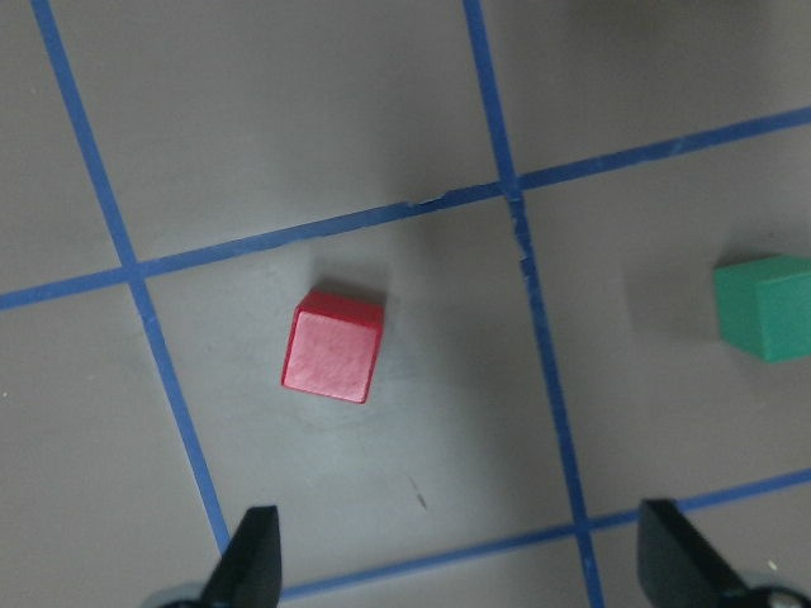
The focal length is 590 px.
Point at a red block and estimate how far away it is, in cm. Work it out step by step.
Location: (332, 348)
Endpoints: (291, 331), (379, 350)
Apparent size = sqrt((379 - 291)^2 + (350 - 331)^2) = 90 px
Physical size: about 4.3 cm
Distance = focal length * physical size / apparent size = 590 * 4.3 / 90 = 28.2 cm
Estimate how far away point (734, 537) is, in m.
0.337
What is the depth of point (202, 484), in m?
0.325
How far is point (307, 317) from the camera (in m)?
0.281
